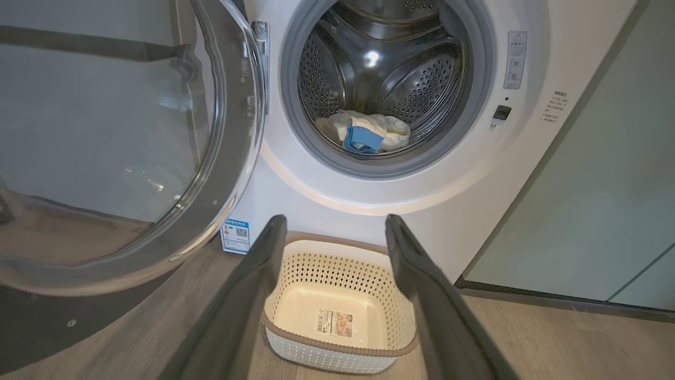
Q1. Compute the depth difference, the white washing machine at x=448, y=200 minus the cream basket at x=338, y=358.
A1. 0.08 meters

Q2. please estimate depth for the spot at pixel x=515, y=109
A2. 0.41 meters

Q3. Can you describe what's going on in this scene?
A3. A white front-loading washing machine stands with its round door swung open, and a few white and blue fabric items lie in the metal drum. An empty cream basket with a tan rim sits on the wood-look floor in front of it. Two dark gripper fingers extend into view from the bottom, and pale green panels are visible on the right.

Q4. Give the depth of the spot at pixel x=602, y=350 relative to the camera.
A4. 0.62 meters

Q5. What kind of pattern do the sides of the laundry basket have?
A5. The basket's sides are covered with rows of small holes.

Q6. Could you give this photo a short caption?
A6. A gripper reaches toward an open front-loading washing machine with an empty basket on the floor below it.

